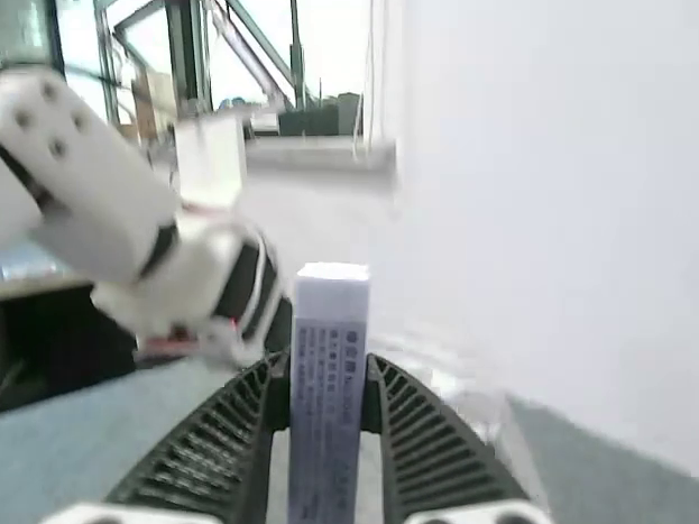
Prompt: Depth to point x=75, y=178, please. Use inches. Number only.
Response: 5.7

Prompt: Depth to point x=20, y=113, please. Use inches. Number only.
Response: 5.2

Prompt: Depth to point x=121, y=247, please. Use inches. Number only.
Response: 6.5

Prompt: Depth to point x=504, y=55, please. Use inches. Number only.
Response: 19.9

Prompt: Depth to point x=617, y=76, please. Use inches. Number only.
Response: 16.8

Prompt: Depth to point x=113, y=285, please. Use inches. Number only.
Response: 7.2

